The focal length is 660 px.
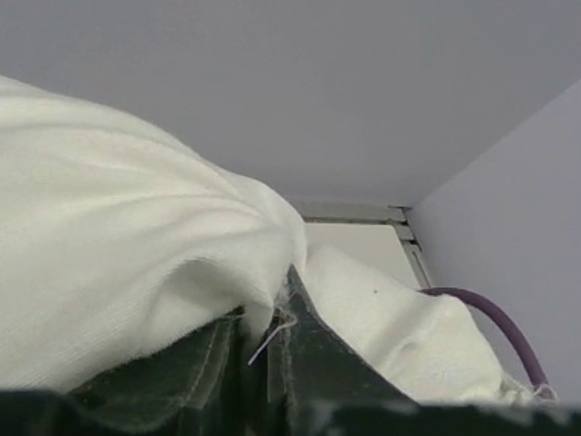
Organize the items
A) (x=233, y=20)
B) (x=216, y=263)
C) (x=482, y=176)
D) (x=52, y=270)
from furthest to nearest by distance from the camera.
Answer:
(x=482, y=176)
(x=233, y=20)
(x=52, y=270)
(x=216, y=263)

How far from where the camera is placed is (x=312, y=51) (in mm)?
560

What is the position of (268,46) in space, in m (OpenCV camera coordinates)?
(-0.018, -0.140, 0.535)

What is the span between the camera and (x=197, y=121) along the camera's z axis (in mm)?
594

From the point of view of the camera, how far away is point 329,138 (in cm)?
70.0

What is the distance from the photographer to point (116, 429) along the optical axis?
0.042 m

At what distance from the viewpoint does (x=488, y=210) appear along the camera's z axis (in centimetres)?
86.9

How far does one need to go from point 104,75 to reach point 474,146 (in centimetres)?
50.7

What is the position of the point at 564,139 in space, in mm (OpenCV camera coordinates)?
(330, -94, 796)

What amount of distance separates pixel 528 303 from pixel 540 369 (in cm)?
7.9

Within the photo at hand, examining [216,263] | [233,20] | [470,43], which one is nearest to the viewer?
[216,263]

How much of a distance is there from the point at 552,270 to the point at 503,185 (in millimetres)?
124

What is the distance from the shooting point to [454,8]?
1.891 feet

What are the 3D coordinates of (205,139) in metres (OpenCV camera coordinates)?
(-0.081, -0.074, 0.624)

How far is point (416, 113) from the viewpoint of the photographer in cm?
72.0

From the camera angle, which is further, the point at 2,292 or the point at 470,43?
the point at 470,43

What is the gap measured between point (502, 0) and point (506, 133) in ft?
0.923

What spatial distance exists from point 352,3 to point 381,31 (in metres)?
0.055

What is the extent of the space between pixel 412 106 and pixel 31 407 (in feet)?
2.268

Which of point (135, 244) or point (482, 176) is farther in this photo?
point (482, 176)

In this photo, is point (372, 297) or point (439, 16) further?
point (439, 16)

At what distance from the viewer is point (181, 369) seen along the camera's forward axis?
3.36 inches

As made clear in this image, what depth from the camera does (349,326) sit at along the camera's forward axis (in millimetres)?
154
